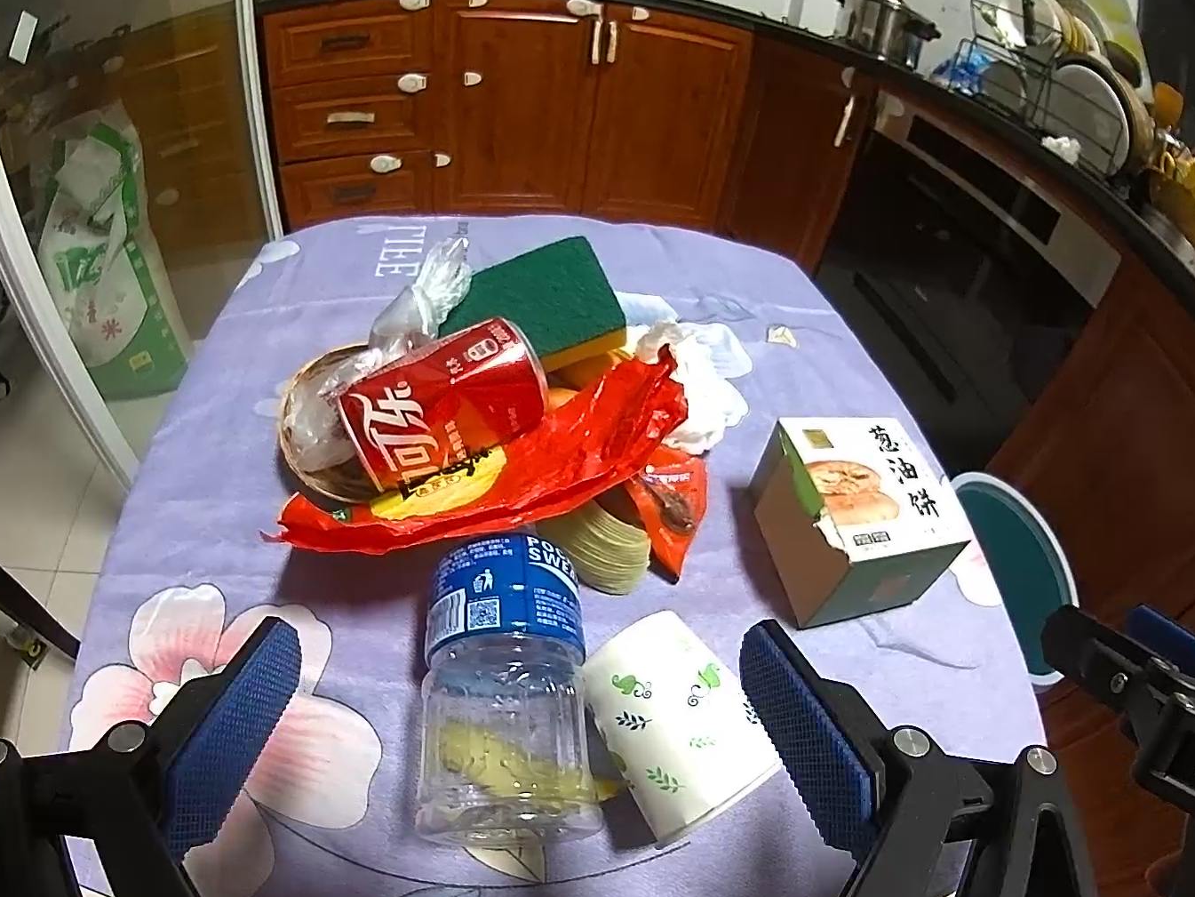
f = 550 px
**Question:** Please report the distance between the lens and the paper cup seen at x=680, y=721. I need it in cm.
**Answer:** 17 centimetres.

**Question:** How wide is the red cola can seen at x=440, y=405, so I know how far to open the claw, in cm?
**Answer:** 6 centimetres.

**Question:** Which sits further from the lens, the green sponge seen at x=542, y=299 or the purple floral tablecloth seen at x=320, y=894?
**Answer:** The green sponge.

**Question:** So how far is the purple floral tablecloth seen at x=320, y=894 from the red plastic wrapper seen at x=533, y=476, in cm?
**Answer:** 21 centimetres.

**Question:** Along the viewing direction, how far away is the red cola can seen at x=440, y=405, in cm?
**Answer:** 25 centimetres.

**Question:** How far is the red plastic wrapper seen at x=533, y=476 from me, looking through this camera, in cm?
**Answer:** 24 centimetres.

